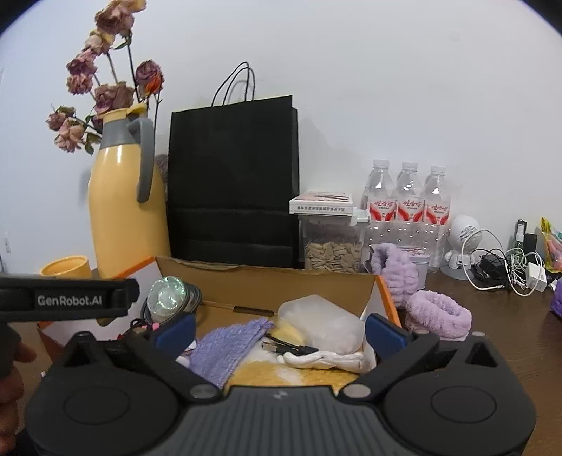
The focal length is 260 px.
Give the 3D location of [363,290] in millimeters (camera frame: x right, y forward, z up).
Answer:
(103, 316, -47)

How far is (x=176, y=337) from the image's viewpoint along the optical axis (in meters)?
0.105

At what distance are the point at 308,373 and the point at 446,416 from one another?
12.8 cm

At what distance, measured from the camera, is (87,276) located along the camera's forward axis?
12.84 inches

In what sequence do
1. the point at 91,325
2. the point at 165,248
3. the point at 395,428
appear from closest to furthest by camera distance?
the point at 395,428 → the point at 91,325 → the point at 165,248

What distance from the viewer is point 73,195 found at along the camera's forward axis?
65.1 centimetres

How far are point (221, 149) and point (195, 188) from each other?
0.090m

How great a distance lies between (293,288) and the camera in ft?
1.100

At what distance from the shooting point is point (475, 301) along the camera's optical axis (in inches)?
14.50

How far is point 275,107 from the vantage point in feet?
1.274

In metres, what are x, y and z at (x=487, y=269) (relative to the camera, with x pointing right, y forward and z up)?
(0.455, 0.446, -0.037)

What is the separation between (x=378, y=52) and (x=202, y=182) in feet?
1.548

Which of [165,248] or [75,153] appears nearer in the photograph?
[165,248]

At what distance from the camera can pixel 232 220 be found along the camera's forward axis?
1.535 feet

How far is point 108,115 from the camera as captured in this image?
0.306 m

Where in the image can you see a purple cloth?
(228, 346)

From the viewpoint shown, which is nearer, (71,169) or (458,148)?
(458,148)

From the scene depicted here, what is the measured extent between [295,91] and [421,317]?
485 millimetres
